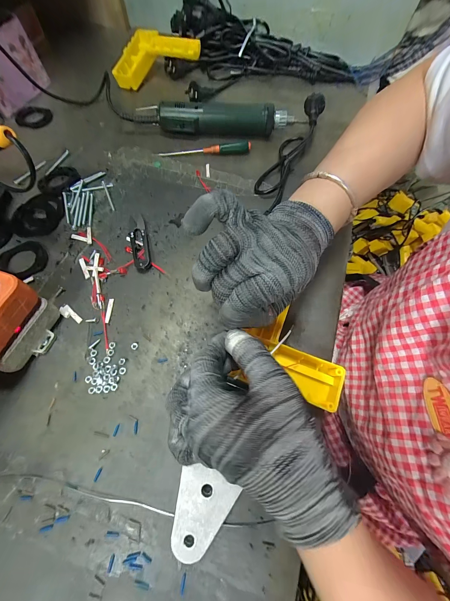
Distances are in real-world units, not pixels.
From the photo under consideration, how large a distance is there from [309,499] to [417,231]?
3.410 ft

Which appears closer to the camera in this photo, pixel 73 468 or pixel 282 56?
pixel 73 468

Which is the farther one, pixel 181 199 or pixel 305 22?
pixel 305 22

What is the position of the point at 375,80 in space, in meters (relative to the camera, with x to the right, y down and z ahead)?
(0.310, -0.452, 0.503)

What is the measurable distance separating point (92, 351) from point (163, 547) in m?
0.19

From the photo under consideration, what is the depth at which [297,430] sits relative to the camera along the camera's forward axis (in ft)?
0.46

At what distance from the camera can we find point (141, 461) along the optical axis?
0.739ft

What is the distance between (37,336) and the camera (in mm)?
250

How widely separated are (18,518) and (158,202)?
0.36 m

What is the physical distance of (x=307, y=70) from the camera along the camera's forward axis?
19.16 inches

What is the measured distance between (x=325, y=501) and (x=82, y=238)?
36.3cm

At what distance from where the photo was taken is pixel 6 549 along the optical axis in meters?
0.20

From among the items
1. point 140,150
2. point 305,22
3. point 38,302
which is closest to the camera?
point 38,302

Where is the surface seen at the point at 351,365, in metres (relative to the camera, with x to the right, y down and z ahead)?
(0.139, 0.072, 0.271)

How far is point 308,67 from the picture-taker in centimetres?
49.5

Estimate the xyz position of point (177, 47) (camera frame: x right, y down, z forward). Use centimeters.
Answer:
(-8.8, -46.8, 45.4)

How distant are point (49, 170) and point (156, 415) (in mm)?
394

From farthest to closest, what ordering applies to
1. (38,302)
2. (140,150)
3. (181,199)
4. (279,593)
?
(140,150) → (181,199) → (38,302) → (279,593)

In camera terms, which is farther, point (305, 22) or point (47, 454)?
point (305, 22)

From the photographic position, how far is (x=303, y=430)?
0.14 m

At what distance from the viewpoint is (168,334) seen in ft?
0.90

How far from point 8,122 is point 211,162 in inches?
14.53

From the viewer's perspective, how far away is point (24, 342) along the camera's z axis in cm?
23.7
